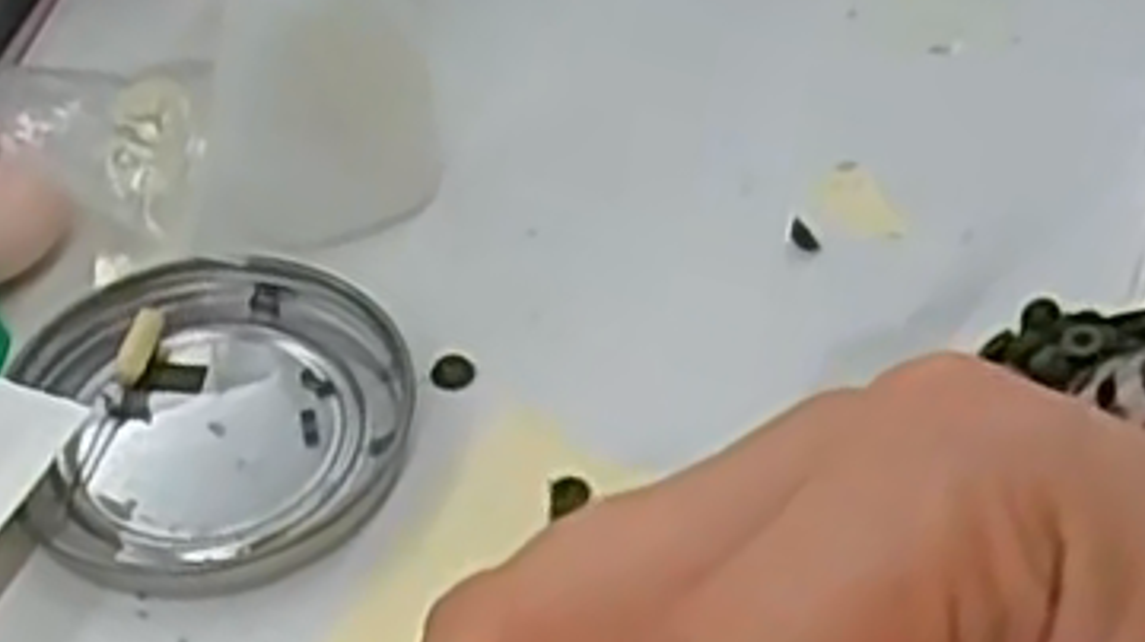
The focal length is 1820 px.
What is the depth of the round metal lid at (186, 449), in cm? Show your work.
Opposite edges: (5, 375), (416, 375)
Real span ≈ 7.8 cm
Span in the image = 416 - 5 = 411 px
Depth = focal length * real span / span in the image = 1820 * 7.8 / 411 = 34.5 cm
